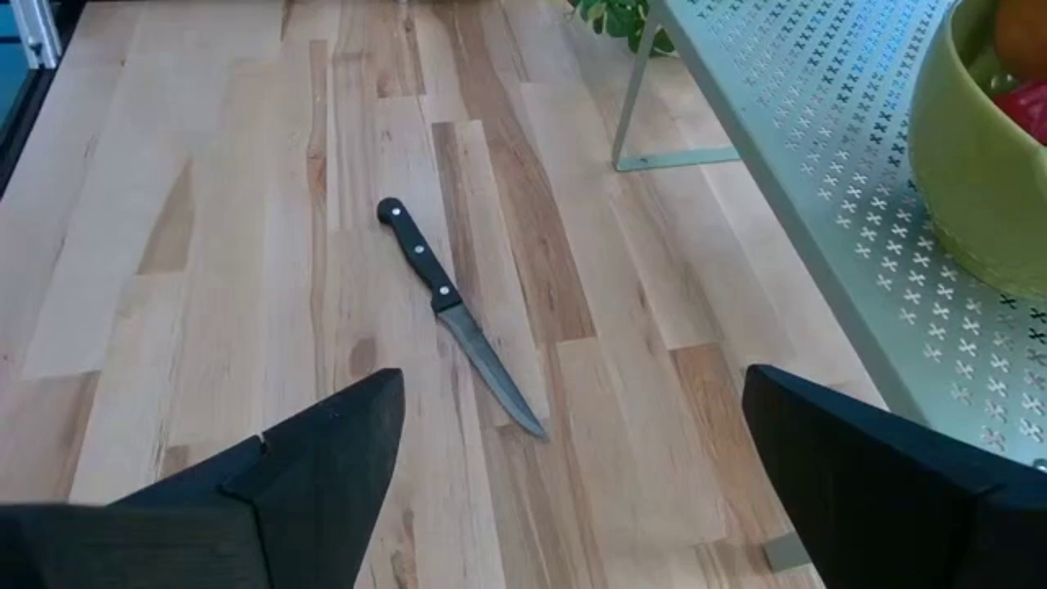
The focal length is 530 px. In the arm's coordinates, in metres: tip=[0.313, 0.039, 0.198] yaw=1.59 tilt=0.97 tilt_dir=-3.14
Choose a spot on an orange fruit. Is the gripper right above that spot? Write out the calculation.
Orange fruit: pixel (1011, 51)
Spot straight below the gripper: (546, 559)
Offset right in the picture ~ 0.184 m
Offset up in the picture ~ 0.156 m
Picture right, in the arm's axes = (cos(yaw), sin(yaw)) = (cos(1.59), sin(1.59)) = (-0.019, 1.000)
Picture up, in the arm's axes = (-sin(yaw), cos(yaw)) = (-1.000, -0.019)
Move = offset right * picture right + offset up * picture up = 0.184 * (-0.019, 1.000) + 0.156 * (-1.000, -0.019) = (-0.159, 0.181) m
Target = tip + move = (0.313, 0.039) + (-0.159, 0.181) = (0.154, 0.220) m
Distance to move = sqrt((-0.159)**2 + 0.181**2) = 0.241 m
Lined up (within 0.02 m)? 0.241 >= 0.02, so no
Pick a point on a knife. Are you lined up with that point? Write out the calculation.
Knife: pixel (449, 305)
Spot straight below the gripper: (546, 559)
Offset right in the picture ~ -0.063 m
Offset up in the picture ~ 0.151 m
Picture right, in the arm's axes = (cos(yaw), sin(yaw)) = (cos(1.59), sin(1.59)) = (-0.019, 1.000)
Picture up, in the arm's axes = (-sin(yaw), cos(yaw)) = (-1.000, -0.019)
Move = offset right * picture right + offset up * picture up = -0.063 * (-0.019, 1.000) + 0.151 * (-1.000, -0.019) = (-0.150, -0.066) m
Target = tip + move = (0.313, 0.039) + (-0.150, -0.066) = (0.163, -0.027) m
Distance to move = sqrt((-0.150)**2 + (-0.066)**2) = 0.164 m
Lined up (within 0.02 m)? 0.164 >= 0.02, so no
